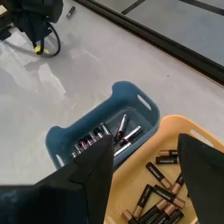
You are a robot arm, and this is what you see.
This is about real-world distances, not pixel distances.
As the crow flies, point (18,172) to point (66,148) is 9.9cm.
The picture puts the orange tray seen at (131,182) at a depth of 27.9cm.
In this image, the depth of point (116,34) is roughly 47.7cm.
